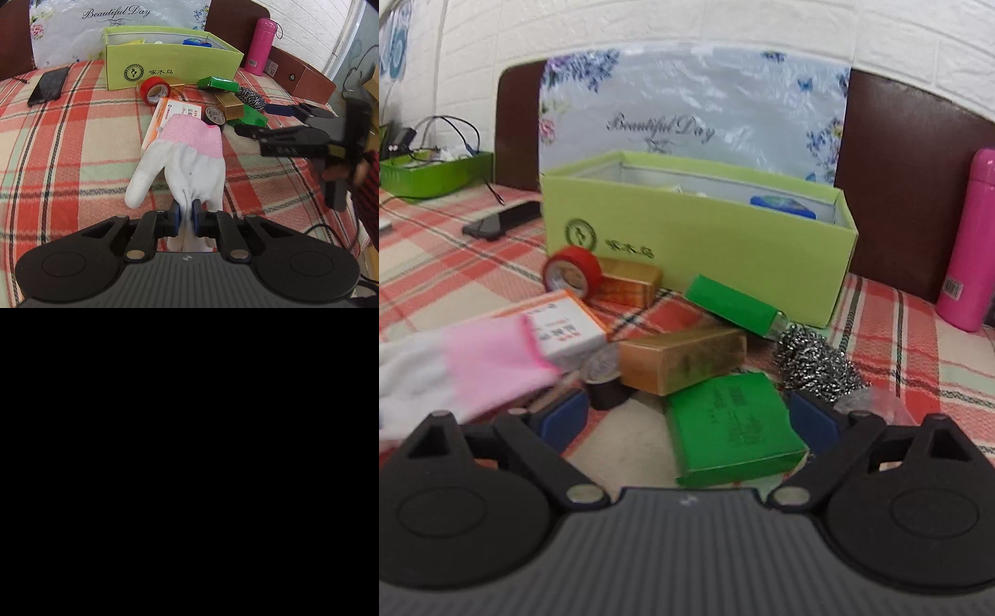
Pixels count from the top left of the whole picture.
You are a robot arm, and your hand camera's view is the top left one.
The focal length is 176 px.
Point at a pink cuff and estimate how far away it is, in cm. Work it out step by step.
Position in the image: (193, 133)
Edge pixels: (166, 123), (221, 144)
Apparent size = sqrt((221 - 166)^2 + (144 - 123)^2) = 59 px
Actual size ≈ 7.0 cm
Distance = focal length * actual size / apparent size = 176 * 7.0 / 59 = 20.9 cm
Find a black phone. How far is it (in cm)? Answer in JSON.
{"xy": [48, 85], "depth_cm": 24.8}
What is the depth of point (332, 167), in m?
0.158
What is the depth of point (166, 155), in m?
0.167
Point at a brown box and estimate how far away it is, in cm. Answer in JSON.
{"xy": [301, 74], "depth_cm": 39.5}
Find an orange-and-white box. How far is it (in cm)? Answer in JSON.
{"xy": [169, 107], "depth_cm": 24.4}
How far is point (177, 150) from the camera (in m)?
0.168
